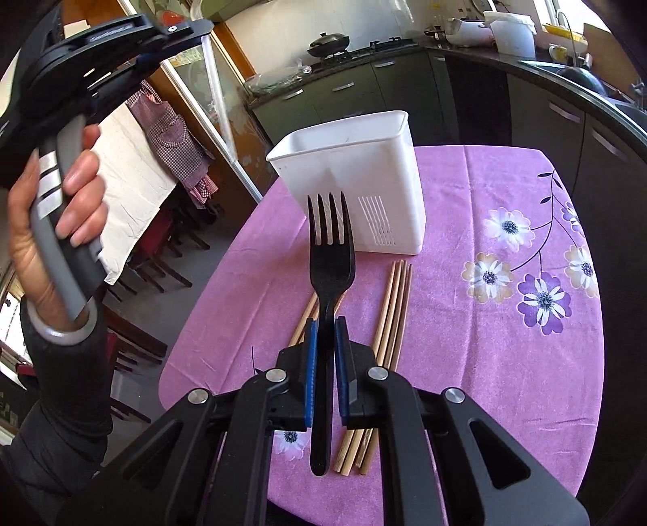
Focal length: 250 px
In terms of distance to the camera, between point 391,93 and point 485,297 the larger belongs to point 391,93.
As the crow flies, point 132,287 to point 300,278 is 297 cm.
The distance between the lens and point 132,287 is 232 cm.
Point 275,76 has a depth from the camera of 135 cm.
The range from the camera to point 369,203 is 24 cm.
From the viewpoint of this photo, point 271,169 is 166 cm away.
